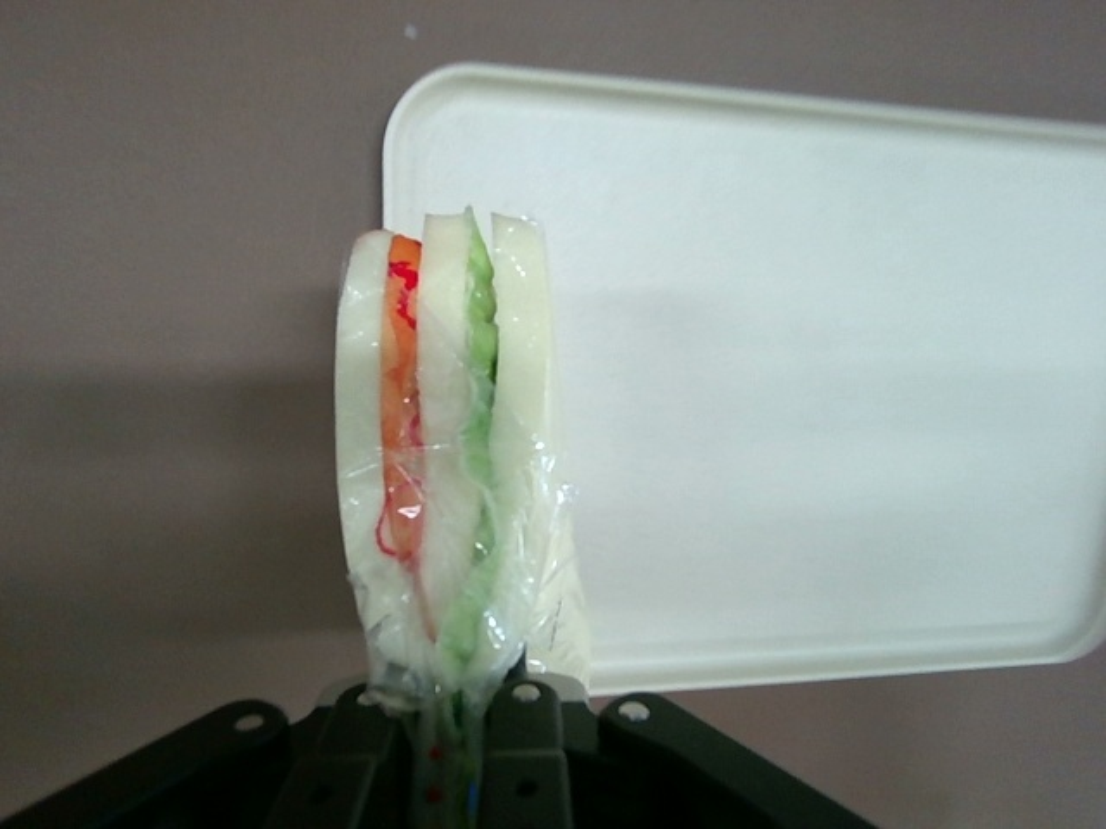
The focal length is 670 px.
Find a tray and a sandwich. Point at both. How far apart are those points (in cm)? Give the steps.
Tray: pixel (813, 380), depth ≈ 31.8 cm
Sandwich: pixel (453, 467), depth ≈ 12.4 cm
Offset across the image ≈ 14.3 cm
Depth offset = 31.8 − 12.4 = 19.4 cm
Total distance = √(offset across the image² + depth offset²) = √(14.3² + 19.4²) = 24.1 cm
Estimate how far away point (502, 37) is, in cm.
26.7
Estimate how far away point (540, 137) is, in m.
0.277
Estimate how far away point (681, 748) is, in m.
0.101
